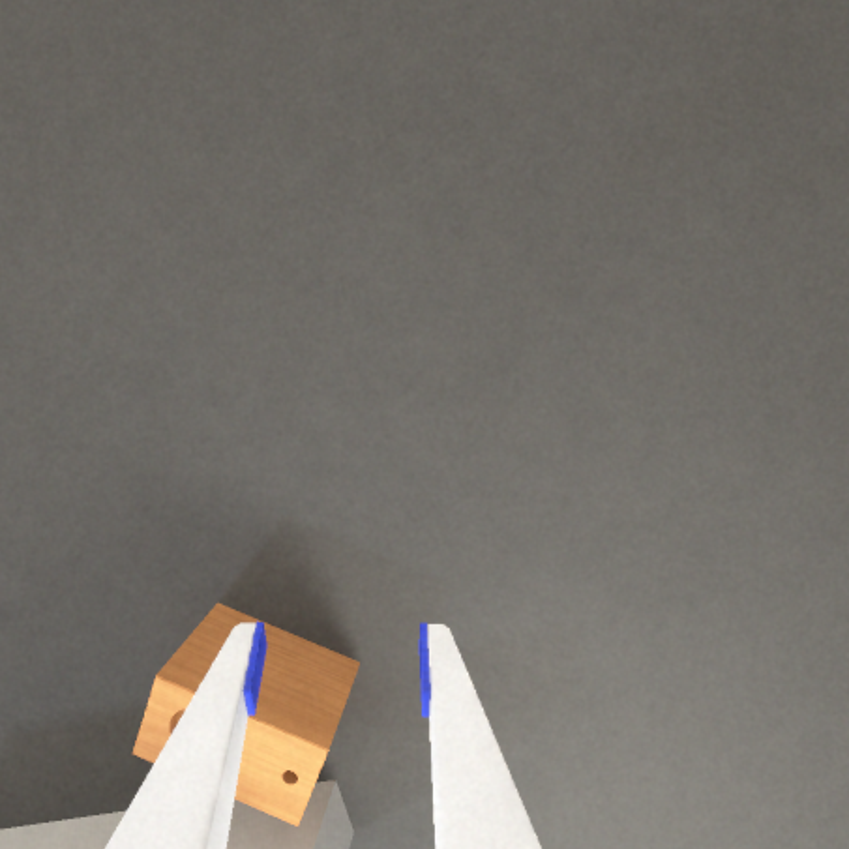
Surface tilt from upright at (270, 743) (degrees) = 90
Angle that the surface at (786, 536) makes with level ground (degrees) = 0
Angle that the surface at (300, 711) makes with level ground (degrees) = 90
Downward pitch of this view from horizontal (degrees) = 76
